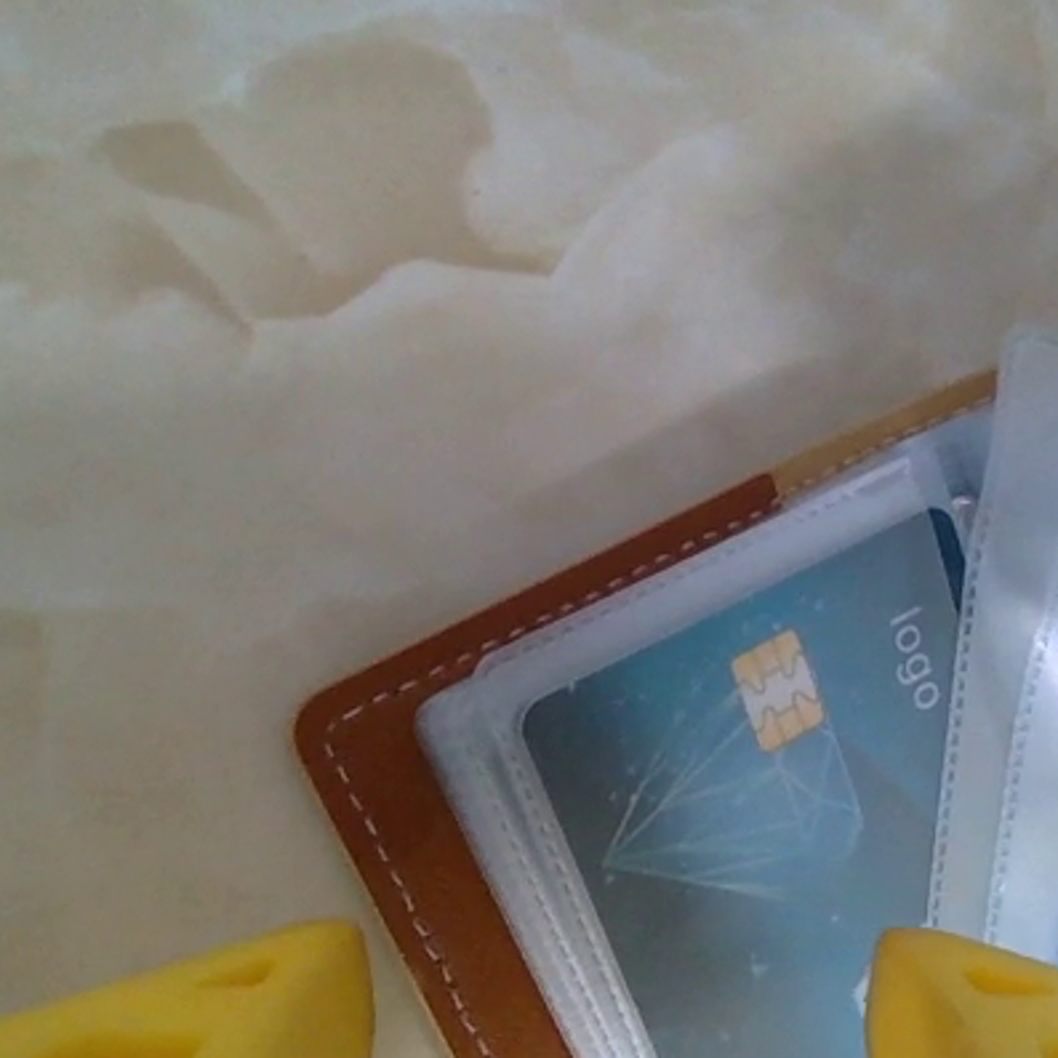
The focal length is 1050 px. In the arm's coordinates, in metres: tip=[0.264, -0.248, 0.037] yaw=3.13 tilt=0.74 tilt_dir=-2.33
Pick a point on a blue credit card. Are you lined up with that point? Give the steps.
Blue credit card: pixel (779, 827)
Spot straight below the gripper: (537, 936)
Offset right in the image ≈ 0.026 m
Offset up in the image ≈ 0.010 m
Image right, in the arm's axes = (cos(yaw), sin(yaw)) = (cos(3.13), sin(3.13)) = (-1.000, 0.012)
Image up, in the arm's axes = (-sin(yaw), cos(yaw)) = (-0.012, -1.000)
Move = offset right × image right + offset up × image up = 0.026 × (-1.000, 0.012) + 0.010 × (-0.012, -1.000) = (-0.026, -0.010) m
Target = tip + move = (0.264, -0.248) + (-0.026, -0.010) = (0.238, -0.258) m
Length of the move = √((-0.026)² + (-0.010)²) = 0.028 m
Lined up (within 0.02 m)? 0.028 ≥ 0.02, so no
